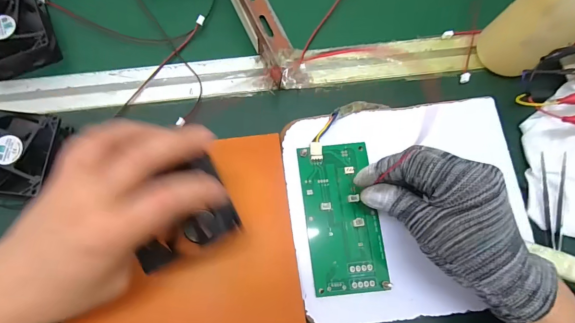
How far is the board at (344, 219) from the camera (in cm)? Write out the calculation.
Opposite edges: (333, 145), (353, 293)
Real size: about 13.5 cm
Apparent size = sqrt((353 - 333)^2 + (293 - 145)^2) = 149 px
Focal length: about 310 px
Depth = focal length * real size / apparent size = 310 * 13.5 / 149 = 28.1 cm
